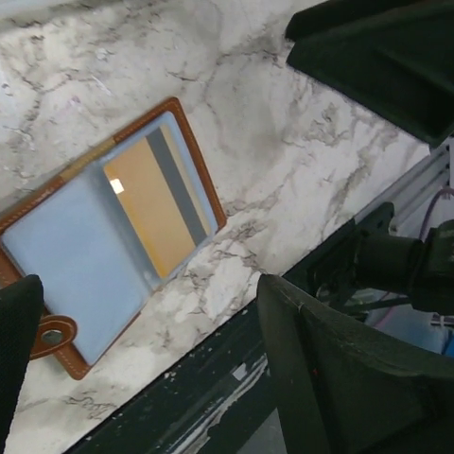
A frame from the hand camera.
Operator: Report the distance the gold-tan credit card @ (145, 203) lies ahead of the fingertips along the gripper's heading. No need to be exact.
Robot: 9 cm.
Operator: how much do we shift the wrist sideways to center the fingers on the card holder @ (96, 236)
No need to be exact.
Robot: Left by 3 cm.
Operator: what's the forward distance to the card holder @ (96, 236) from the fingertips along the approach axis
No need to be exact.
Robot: 6 cm.
